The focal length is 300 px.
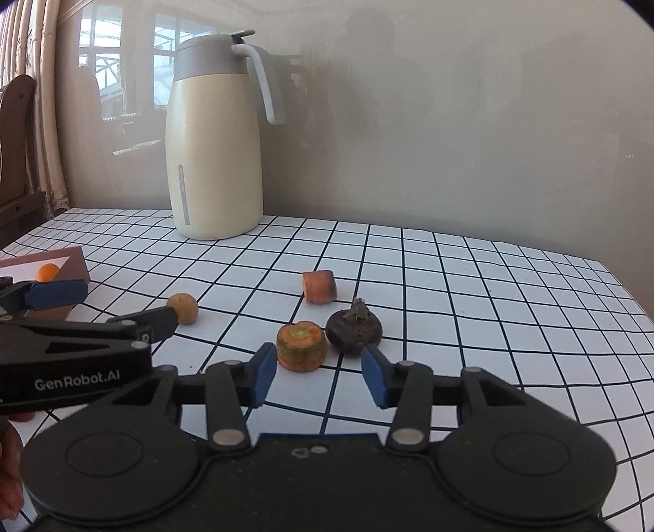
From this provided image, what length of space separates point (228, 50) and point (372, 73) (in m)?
0.201

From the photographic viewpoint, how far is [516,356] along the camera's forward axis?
209 mm

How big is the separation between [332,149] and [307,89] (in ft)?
0.335

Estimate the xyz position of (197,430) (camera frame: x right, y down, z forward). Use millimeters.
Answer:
(-73, 91, 156)

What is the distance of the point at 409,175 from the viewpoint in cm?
41.8

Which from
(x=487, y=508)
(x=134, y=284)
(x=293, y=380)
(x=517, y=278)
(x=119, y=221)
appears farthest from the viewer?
(x=119, y=221)

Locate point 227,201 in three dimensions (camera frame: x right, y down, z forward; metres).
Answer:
(-0.117, -0.096, 0.364)

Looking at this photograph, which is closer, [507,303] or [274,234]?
[507,303]

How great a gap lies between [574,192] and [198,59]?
0.578 metres

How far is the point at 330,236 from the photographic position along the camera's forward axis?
0.402 metres

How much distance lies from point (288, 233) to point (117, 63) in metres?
0.534

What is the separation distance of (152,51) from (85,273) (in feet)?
1.414

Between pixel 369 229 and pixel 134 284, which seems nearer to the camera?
pixel 134 284

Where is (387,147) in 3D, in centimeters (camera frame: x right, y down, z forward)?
(9.7, -18.8, 40.6)

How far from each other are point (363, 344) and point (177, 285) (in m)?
0.201

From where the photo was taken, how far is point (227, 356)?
0.703ft

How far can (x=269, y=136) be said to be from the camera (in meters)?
0.433

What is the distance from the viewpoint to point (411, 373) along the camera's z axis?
3.47 inches

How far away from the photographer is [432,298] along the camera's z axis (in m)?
0.282

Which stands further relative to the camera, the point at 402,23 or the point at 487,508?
the point at 402,23

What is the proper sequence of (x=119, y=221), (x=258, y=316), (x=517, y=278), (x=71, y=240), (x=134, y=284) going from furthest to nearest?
(x=119, y=221)
(x=71, y=240)
(x=517, y=278)
(x=134, y=284)
(x=258, y=316)

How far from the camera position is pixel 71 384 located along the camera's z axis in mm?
64

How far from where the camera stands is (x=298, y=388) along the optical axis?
191mm
